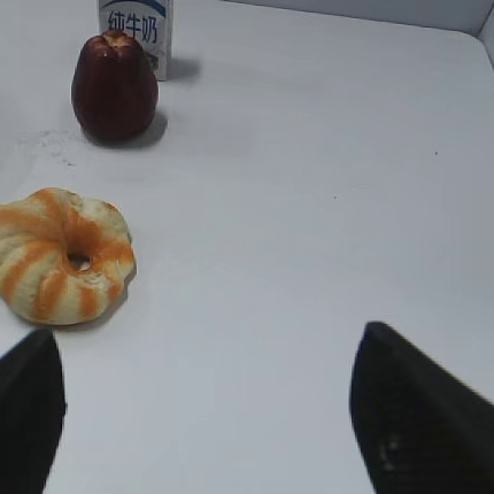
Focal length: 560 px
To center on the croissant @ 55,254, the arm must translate left.
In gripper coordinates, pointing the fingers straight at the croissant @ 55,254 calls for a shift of 10 cm to the left and 8 cm down.
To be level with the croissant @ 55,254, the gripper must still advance 24 cm.
